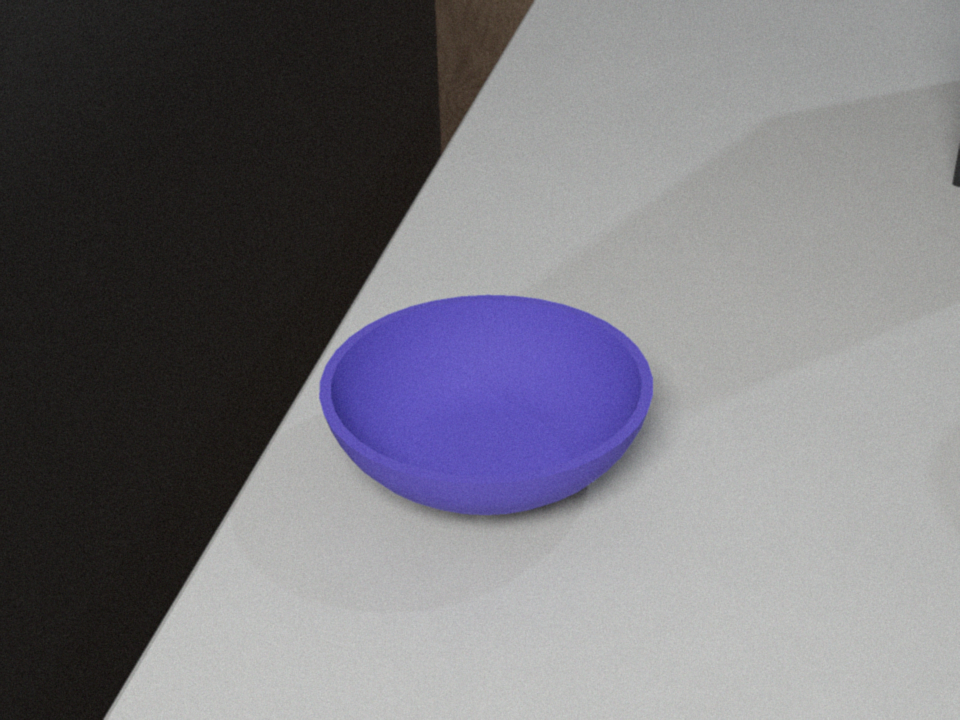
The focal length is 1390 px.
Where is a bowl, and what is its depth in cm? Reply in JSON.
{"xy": [486, 401], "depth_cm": 38.7}
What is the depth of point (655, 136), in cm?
54.2
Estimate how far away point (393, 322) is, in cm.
38.3
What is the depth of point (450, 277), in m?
0.454
